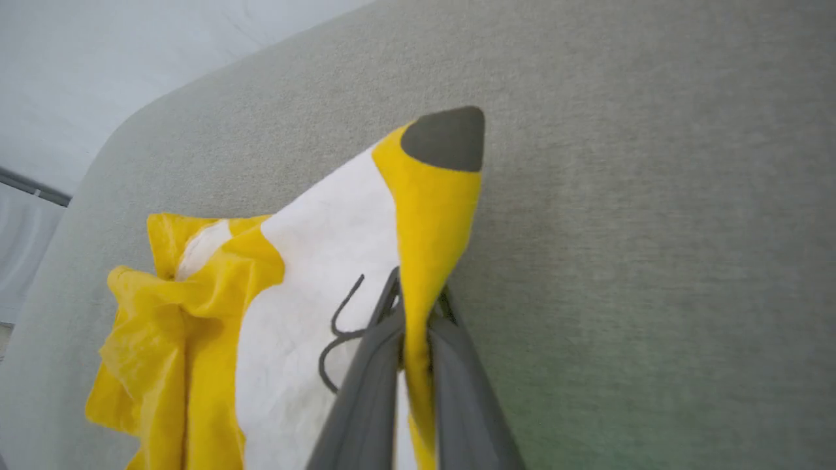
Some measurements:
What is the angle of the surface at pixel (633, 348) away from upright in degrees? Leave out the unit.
90
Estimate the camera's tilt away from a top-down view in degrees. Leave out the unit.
33
